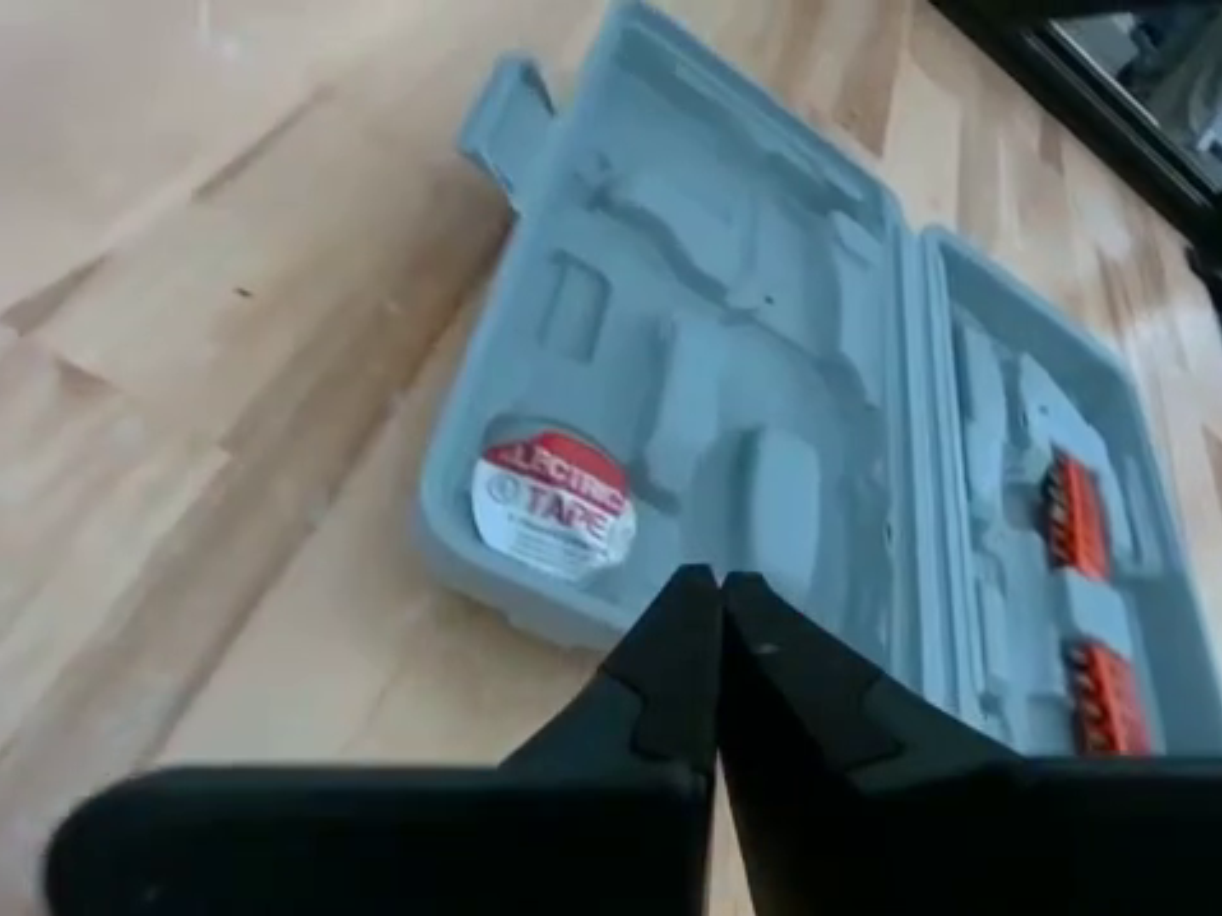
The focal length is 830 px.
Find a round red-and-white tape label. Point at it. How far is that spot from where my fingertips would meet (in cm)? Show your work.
Where the fingertips would meet: at (723, 611), depth ~ 11.0 cm
Round red-and-white tape label: at (554, 493), depth ~ 16.8 cm
Forward = object depth - fingertip depth = 16.8 - 11.0 = 5.8 cm
Right of the fingertips ~ -2.9 cm
Down from the fingertips ~ -1.4 cm
Distance = sqrt(forward**2 + right**2 + down**2) = sqrt(5.8**2 + (-2.9)**2 + (-1.4)**2) = 6.6 cm
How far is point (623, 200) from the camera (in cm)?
22.4
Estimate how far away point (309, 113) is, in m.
0.199
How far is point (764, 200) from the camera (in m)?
0.269
